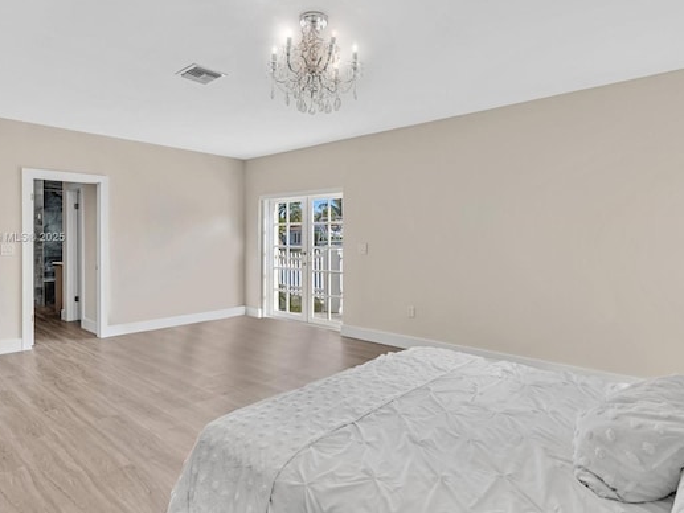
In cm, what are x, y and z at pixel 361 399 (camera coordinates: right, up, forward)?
(9, -65, 194)

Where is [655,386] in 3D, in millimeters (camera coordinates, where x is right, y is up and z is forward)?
(1198, -495, 1687)

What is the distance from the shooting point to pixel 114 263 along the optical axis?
541cm

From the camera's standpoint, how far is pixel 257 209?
6.86m

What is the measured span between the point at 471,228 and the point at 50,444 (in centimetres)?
409

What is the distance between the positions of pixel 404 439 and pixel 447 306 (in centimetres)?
329

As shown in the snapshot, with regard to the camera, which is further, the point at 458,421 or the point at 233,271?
the point at 233,271

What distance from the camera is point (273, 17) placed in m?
2.44

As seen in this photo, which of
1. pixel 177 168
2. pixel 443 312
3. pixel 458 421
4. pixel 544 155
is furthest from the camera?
pixel 177 168

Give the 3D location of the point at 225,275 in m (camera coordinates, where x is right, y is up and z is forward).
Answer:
(-1.94, -0.31, 6.78)

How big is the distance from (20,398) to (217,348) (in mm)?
1983

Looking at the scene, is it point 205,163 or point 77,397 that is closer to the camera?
point 77,397

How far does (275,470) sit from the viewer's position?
145cm

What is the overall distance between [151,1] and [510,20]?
2.15 m

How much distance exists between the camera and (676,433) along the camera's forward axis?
1.26m

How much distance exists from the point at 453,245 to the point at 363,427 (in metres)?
3.34

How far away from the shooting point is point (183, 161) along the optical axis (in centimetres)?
610

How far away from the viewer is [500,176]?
4324mm

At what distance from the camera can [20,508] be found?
2.02 m

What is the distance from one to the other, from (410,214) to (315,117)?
1607 millimetres

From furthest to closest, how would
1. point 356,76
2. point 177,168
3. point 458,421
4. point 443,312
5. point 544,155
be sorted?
point 177,168, point 443,312, point 544,155, point 356,76, point 458,421

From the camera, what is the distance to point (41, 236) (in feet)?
22.8

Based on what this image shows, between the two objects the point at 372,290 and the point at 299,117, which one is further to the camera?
the point at 372,290
